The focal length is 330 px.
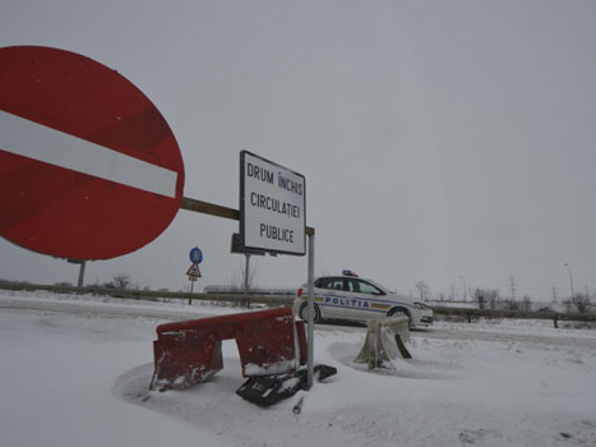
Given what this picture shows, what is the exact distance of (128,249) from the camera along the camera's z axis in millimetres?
1360

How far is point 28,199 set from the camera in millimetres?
1126

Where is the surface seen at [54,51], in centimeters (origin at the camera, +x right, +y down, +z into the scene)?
(-87, -62, 126)

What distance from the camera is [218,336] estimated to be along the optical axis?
9.53ft

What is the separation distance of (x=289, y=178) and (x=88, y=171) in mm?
1765

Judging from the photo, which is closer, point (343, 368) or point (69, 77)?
point (69, 77)

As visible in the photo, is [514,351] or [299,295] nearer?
[514,351]

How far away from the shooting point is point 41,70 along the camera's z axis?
1217mm

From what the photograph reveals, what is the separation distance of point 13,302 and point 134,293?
18.1 feet

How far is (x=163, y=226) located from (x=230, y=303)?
640 inches

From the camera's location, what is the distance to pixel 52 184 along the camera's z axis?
1.20 m

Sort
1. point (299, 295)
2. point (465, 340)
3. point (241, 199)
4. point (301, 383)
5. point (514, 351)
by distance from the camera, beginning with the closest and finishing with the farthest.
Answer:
point (241, 199), point (301, 383), point (514, 351), point (465, 340), point (299, 295)

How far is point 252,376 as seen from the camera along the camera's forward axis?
277 cm

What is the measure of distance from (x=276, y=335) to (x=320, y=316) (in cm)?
707

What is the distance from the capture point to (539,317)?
36.0 feet

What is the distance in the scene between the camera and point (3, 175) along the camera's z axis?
3.56 feet

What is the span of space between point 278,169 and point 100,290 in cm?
1750

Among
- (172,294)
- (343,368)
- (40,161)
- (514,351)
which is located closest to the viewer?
(40,161)

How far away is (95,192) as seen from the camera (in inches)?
51.9

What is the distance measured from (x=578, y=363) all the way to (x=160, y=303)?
50.1 feet

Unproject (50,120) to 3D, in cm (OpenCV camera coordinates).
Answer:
(-86, -36, 123)

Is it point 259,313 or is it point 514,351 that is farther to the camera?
point 514,351

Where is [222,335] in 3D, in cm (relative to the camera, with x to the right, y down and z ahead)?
(-64, 95, 291)
